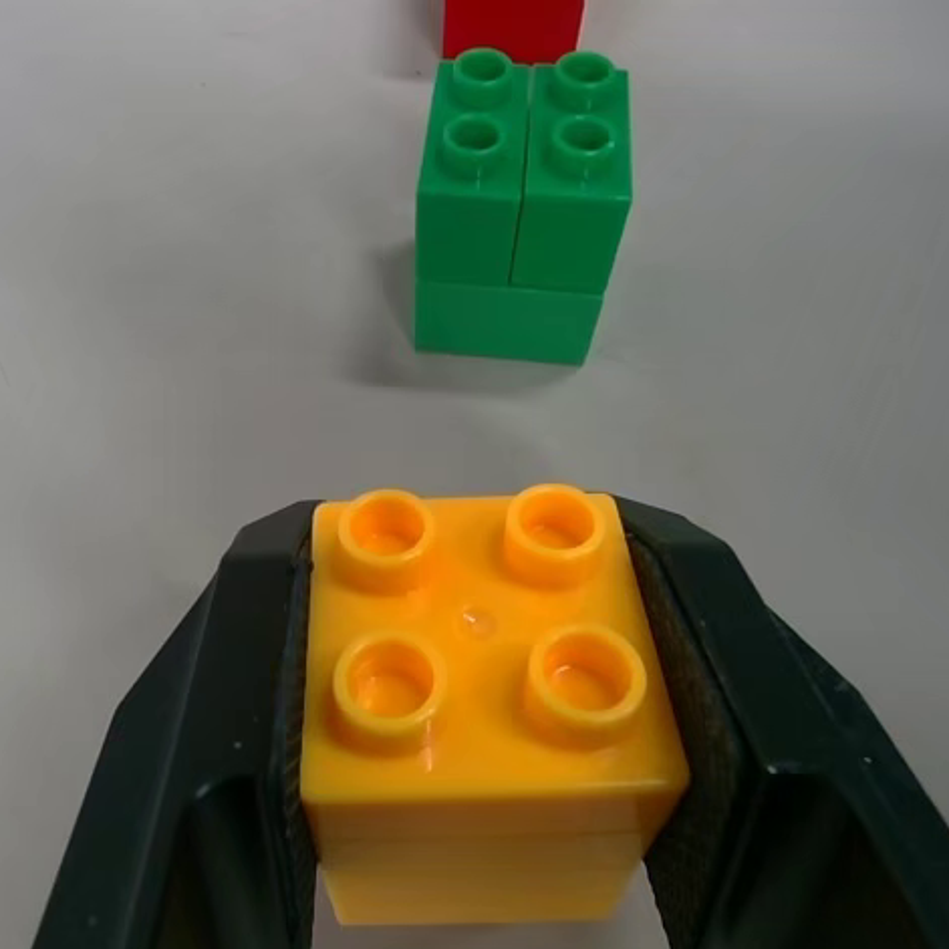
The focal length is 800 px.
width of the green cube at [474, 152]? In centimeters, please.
1.5 centimeters.
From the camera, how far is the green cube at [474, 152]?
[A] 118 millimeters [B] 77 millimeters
[A] 118 millimeters
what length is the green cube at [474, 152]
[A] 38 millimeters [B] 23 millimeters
[A] 38 millimeters
